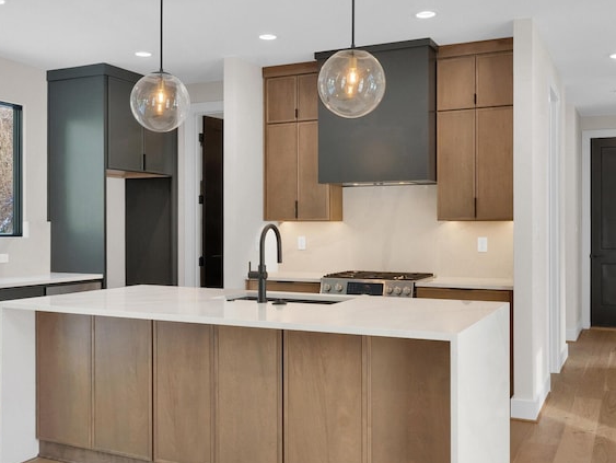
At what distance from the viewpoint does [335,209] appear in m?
5.74

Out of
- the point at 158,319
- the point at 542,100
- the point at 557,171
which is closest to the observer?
the point at 158,319

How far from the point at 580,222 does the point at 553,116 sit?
2.85m

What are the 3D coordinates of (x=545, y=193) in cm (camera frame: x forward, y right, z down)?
(502, 174, -28)

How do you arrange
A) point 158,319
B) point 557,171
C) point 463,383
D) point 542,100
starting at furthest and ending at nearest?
point 557,171, point 542,100, point 158,319, point 463,383

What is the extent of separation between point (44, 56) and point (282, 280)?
2.57m

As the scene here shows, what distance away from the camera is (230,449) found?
3165 millimetres

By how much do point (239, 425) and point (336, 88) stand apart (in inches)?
63.1

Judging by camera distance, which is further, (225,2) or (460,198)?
(460,198)

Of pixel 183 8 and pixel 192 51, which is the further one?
pixel 192 51

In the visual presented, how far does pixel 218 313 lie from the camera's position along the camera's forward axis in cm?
301

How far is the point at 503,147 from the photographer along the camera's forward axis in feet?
16.3

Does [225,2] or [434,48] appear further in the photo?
[434,48]

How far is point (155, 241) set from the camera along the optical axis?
6412 mm

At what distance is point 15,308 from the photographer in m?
3.47

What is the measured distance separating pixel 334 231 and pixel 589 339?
351 cm

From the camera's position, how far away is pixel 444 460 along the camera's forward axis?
277 centimetres

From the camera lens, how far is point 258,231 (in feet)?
18.8

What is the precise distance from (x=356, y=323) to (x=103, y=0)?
263 centimetres

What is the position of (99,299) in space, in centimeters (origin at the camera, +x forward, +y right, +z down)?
(354, -108, 35)

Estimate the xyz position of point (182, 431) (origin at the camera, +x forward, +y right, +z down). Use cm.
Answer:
(329, -61, 96)

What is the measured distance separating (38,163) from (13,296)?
1374mm

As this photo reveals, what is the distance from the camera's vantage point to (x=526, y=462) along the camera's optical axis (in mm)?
3717
